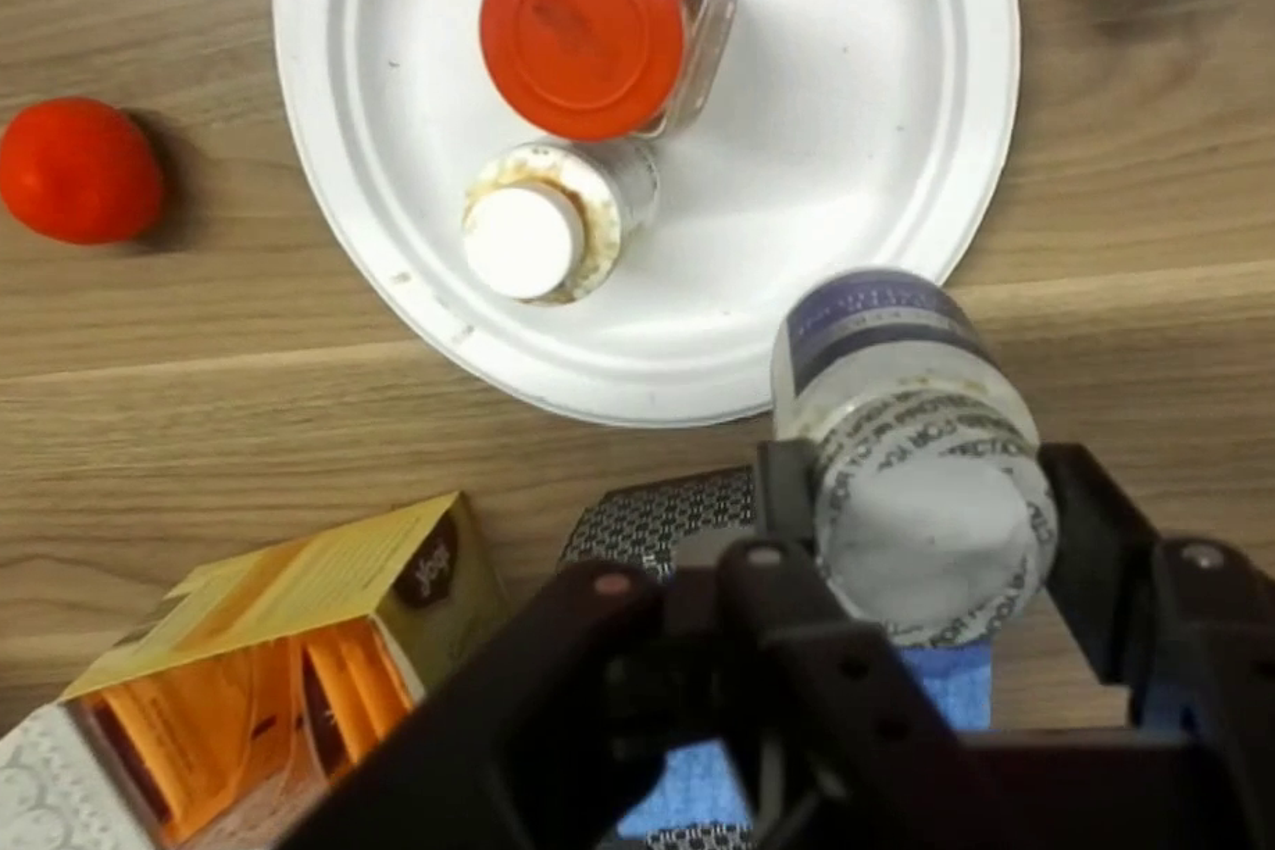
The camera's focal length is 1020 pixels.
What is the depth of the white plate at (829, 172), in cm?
30.9
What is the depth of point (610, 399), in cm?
33.1
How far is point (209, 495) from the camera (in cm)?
37.7
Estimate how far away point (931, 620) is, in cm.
15.8
